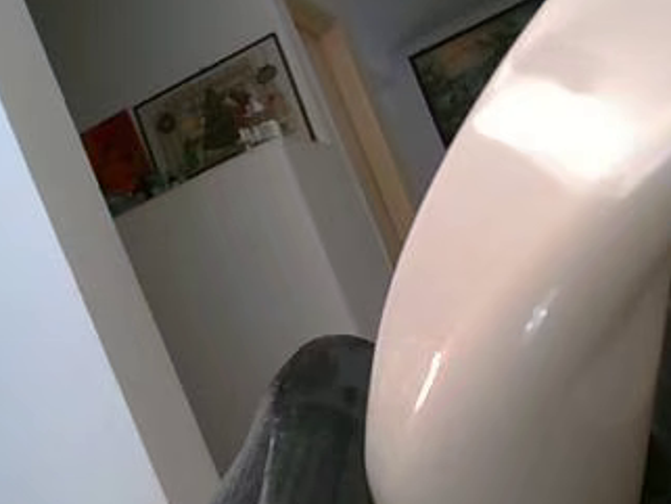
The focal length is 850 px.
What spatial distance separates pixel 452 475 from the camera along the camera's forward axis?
0.190 ft

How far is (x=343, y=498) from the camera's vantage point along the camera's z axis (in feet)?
0.202

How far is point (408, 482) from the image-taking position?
60 mm

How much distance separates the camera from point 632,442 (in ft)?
0.189

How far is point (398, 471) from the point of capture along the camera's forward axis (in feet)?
0.199

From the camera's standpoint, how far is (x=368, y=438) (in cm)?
6.4

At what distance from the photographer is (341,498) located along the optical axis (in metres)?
0.061
